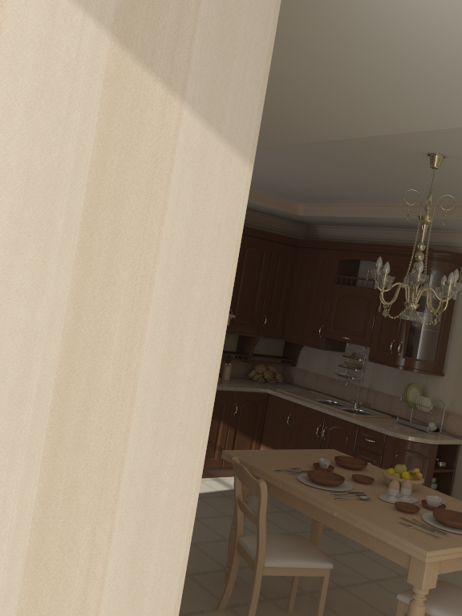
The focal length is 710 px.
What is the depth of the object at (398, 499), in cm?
372.8
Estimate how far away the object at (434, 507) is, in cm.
366.4
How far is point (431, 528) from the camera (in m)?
3.313
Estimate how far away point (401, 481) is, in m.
3.962
